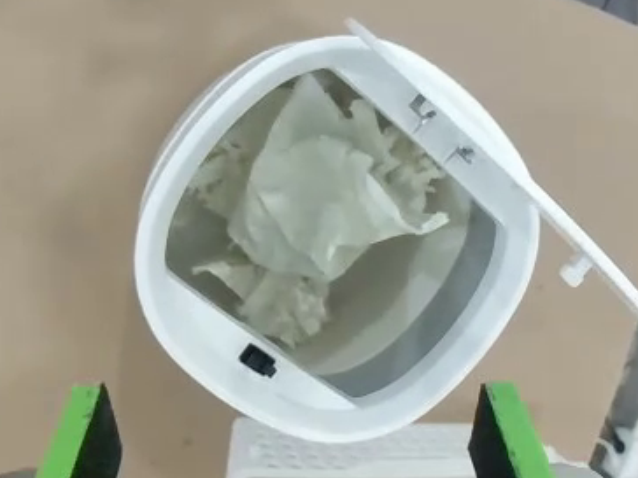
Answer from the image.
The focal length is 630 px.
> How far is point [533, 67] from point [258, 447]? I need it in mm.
270 mm
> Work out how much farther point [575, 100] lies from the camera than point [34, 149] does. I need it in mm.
65 mm
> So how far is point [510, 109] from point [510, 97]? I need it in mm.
7 mm
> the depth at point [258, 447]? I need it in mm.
335 mm
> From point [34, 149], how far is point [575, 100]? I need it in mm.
312 mm
